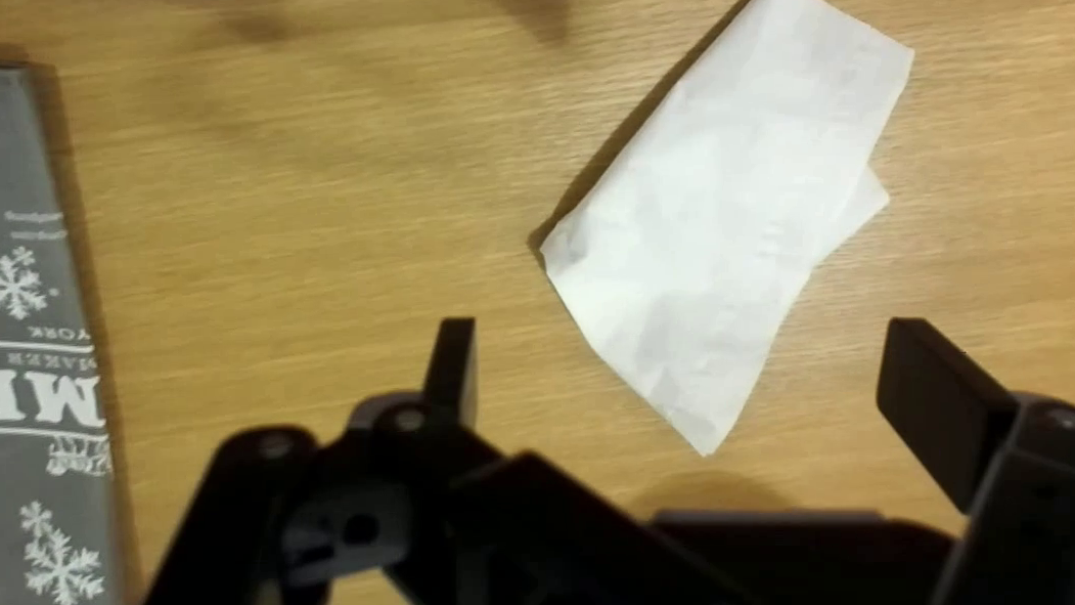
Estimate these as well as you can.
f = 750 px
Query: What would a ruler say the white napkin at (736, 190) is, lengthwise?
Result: 16.9 centimetres or so.
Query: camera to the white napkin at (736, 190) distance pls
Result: It's 30.1 centimetres away.
